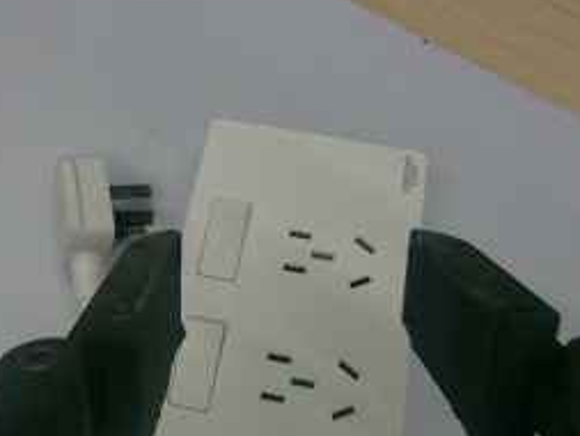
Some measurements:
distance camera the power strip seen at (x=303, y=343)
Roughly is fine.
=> approx. 7 inches
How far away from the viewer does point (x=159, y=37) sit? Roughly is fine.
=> approx. 9 inches
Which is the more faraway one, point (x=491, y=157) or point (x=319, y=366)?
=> point (x=491, y=157)
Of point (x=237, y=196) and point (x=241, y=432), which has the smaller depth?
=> point (x=241, y=432)
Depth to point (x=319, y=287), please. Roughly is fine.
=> approx. 7 inches
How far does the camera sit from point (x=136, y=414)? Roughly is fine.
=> approx. 3 inches
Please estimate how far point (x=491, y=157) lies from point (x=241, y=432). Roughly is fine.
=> approx. 6 inches
